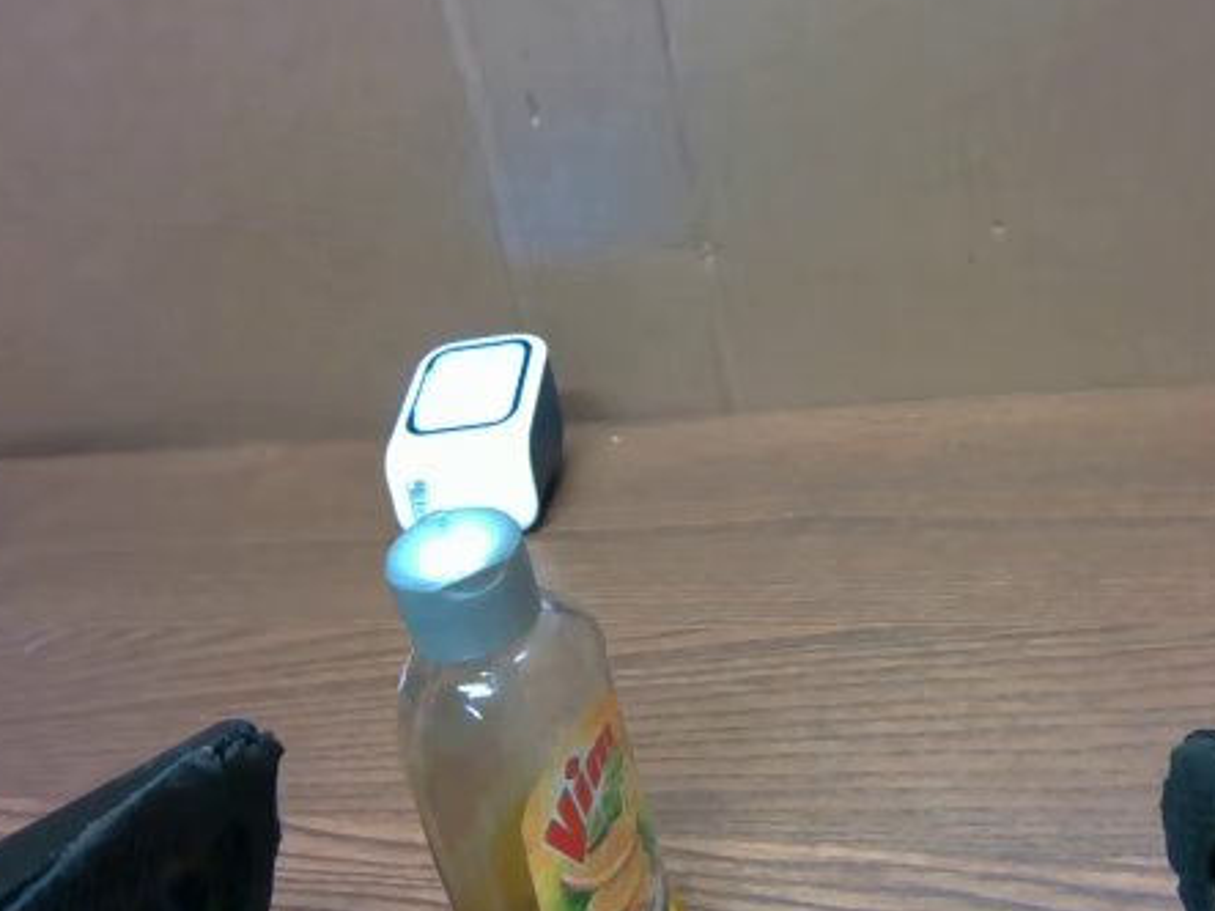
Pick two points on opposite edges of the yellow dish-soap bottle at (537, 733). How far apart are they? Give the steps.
Real size ≈ 5.3 cm
Edge pixels: (406, 772), (617, 710)
Size in pixels = √((617 − 406)² + (772 − 710)²) = 220 px
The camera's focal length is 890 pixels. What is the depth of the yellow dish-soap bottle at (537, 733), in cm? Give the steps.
Depth = focal length × real size ÷ size in pixels = 890 × 5.3 ÷ 220 = 21.4 cm
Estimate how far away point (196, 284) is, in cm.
71.6
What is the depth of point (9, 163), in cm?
69.9
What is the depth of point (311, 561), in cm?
55.1
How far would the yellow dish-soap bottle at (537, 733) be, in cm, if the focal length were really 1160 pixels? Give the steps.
Depth = focal length × real size ÷ size in pixels = 1160 × 5.3 ÷ 220 = 27.9 cm
